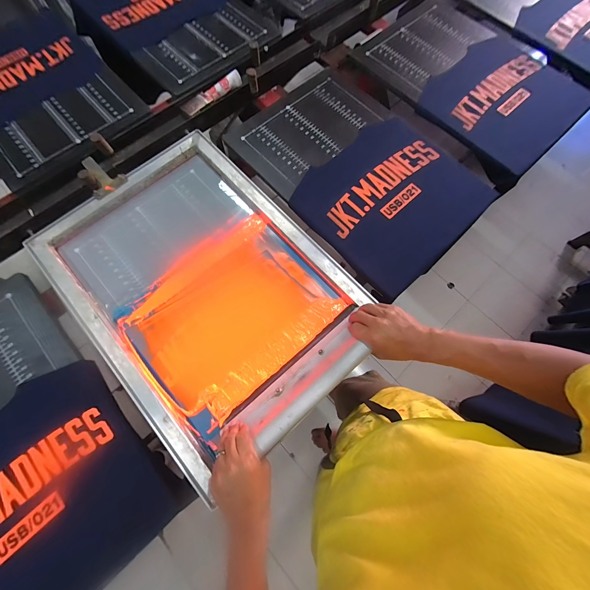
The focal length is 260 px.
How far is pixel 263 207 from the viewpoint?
59.8cm

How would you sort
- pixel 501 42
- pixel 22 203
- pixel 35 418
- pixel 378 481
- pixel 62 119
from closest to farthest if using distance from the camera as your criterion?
pixel 378 481, pixel 35 418, pixel 22 203, pixel 62 119, pixel 501 42

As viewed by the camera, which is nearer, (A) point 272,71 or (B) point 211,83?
(B) point 211,83

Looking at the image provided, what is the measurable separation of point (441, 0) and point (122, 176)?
1.093 m

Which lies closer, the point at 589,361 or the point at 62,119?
the point at 589,361

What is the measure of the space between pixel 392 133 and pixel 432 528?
781 mm

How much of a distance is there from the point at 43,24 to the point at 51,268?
1437mm

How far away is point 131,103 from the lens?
2.328 ft

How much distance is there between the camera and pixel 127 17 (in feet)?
2.599

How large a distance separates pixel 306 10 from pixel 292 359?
3.396 feet

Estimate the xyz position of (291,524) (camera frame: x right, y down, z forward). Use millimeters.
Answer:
(-14, 947, 1090)

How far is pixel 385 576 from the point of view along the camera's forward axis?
220 millimetres

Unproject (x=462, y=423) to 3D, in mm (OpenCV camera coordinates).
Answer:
(232, 179, 366)

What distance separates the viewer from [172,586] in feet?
3.507

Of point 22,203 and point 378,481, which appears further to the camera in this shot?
point 22,203

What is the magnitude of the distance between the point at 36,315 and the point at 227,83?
71.8 cm

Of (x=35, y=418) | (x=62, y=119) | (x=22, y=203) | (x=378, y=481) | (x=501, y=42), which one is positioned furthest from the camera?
(x=501, y=42)

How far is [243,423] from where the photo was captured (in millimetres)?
441

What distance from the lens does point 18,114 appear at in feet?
2.263

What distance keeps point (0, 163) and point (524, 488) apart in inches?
43.28

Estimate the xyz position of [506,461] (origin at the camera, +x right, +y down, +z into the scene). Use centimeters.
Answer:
(18.1, 14.3, 22.6)

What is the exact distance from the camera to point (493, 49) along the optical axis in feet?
2.519

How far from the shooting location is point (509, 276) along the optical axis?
4.593 ft
